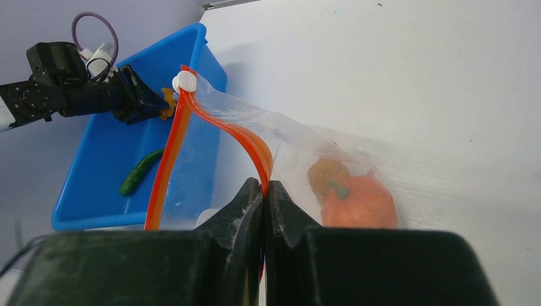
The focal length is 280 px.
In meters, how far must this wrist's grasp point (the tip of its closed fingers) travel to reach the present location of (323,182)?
0.22

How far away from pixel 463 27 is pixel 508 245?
11.95 inches

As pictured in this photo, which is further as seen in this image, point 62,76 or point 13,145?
point 13,145

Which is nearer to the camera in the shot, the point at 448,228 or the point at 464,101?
the point at 448,228

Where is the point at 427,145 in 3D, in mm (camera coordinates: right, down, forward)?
(205, -8, 352)

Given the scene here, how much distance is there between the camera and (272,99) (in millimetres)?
525

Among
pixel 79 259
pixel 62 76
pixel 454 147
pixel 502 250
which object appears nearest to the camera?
pixel 79 259

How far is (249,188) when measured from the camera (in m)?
0.13

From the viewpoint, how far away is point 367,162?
1.248ft

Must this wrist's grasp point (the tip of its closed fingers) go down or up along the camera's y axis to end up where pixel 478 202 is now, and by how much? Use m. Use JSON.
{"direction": "down", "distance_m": 0.038}

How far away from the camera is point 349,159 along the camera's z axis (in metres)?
0.38

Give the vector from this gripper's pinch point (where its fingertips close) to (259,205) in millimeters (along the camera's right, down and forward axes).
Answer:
(-1, 2, -46)

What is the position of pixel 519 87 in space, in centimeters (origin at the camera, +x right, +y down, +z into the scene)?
(30.2, -7.8, 32.7)

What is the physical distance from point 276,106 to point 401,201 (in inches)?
10.62

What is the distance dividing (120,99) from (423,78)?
0.53 m

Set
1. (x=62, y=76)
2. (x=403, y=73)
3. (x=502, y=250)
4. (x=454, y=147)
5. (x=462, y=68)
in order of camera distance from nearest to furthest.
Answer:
(x=502, y=250) → (x=454, y=147) → (x=462, y=68) → (x=403, y=73) → (x=62, y=76)

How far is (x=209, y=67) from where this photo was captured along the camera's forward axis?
0.54 m

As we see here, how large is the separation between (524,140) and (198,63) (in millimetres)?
471

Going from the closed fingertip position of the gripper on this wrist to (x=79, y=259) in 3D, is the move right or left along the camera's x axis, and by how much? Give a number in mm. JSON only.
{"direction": "left", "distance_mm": 20}

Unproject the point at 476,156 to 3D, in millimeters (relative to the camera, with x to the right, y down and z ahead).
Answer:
(245, 5, 320)

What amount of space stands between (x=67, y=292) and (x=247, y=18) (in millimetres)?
742

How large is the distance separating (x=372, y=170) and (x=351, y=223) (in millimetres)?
89

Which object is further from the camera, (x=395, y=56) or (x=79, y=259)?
(x=395, y=56)

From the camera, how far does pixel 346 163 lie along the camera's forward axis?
0.37m

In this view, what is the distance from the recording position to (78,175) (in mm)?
543

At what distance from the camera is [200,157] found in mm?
478

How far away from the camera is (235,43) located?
665 mm
